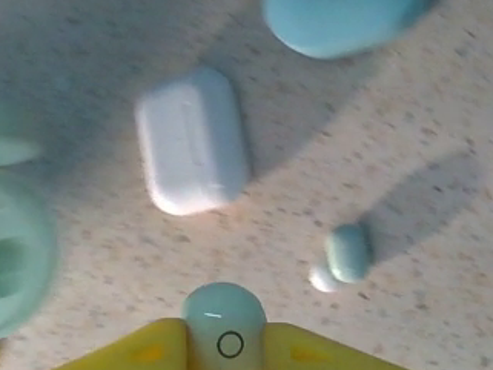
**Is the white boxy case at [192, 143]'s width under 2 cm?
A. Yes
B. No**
B.

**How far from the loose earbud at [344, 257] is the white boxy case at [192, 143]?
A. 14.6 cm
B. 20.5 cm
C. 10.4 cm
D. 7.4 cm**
D.

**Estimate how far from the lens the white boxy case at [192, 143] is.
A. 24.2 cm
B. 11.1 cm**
A.

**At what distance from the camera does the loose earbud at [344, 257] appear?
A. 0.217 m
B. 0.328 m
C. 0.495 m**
A.

